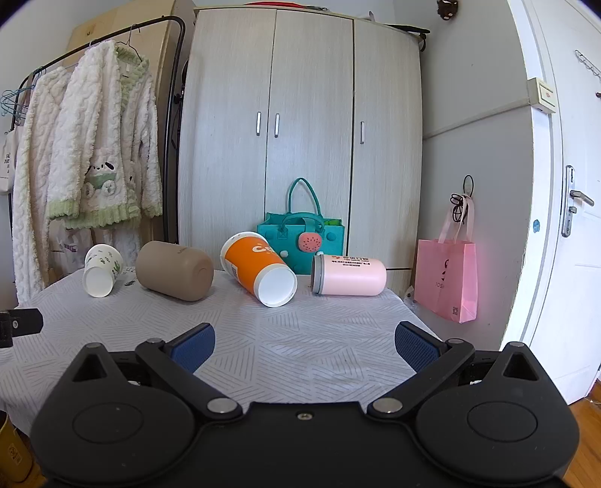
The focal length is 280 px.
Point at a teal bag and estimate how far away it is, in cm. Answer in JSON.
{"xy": [295, 236], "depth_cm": 93.8}
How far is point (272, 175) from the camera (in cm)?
107.5
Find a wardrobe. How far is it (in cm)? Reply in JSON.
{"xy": [291, 94], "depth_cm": 99.8}
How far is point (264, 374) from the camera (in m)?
0.24
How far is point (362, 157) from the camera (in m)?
1.12
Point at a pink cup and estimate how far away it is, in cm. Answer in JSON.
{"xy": [334, 275], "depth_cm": 41.6}
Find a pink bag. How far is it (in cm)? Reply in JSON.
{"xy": [445, 268], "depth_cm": 91.7}
